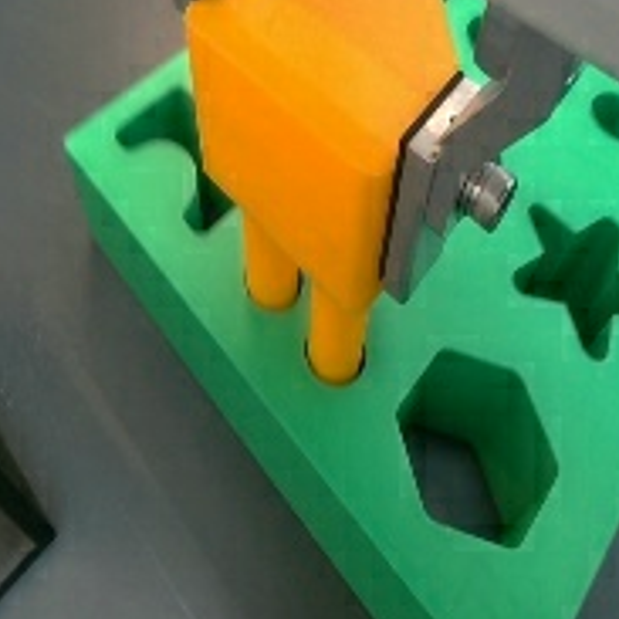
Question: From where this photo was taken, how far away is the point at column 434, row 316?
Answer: It's about 207 mm away.

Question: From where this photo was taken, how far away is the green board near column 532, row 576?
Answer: It's about 170 mm away.

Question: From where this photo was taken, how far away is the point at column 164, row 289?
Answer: It's about 215 mm away.

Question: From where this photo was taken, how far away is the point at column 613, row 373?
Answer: It's about 204 mm away.

